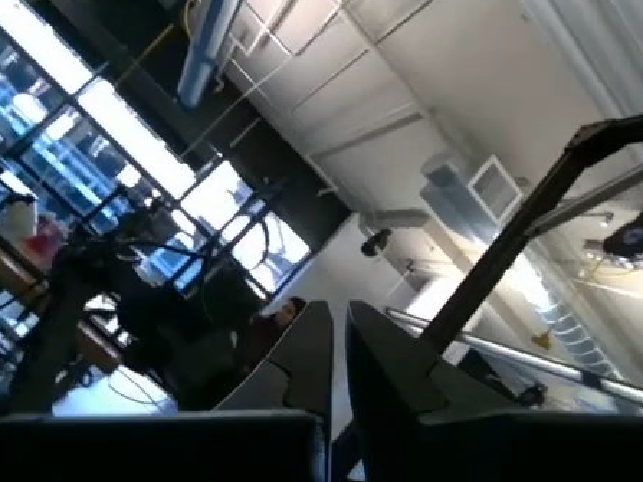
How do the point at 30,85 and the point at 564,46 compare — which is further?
the point at 30,85

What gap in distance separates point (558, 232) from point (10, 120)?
14.773ft

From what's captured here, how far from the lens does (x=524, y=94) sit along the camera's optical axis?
2.713m

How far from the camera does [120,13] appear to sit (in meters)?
4.271

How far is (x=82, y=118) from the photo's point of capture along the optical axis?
4122 millimetres

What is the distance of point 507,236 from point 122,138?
13.899 ft

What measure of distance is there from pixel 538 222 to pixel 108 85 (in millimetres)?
4419

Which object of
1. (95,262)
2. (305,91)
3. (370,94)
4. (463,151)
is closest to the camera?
(95,262)

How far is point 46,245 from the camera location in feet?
6.359

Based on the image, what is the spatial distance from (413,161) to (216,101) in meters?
2.129

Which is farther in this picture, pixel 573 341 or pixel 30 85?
pixel 30 85

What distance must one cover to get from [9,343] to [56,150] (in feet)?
6.644

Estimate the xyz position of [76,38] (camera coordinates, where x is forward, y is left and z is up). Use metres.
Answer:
(4.113, 2.233, 1.852)

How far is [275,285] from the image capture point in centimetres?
514.2

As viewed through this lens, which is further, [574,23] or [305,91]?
[305,91]

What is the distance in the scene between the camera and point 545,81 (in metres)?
2.553

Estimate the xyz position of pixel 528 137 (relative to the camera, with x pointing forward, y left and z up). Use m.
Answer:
(2.940, -1.274, 0.640)

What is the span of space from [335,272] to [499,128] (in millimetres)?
2638

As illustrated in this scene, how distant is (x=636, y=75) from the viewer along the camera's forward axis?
63.17 inches

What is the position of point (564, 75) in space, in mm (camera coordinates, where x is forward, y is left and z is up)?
(2449, -1245, 850)

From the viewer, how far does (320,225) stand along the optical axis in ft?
17.655

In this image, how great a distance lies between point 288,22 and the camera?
3.679 meters

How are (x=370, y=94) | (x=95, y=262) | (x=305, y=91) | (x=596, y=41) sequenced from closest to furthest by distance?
(x=95, y=262)
(x=596, y=41)
(x=370, y=94)
(x=305, y=91)
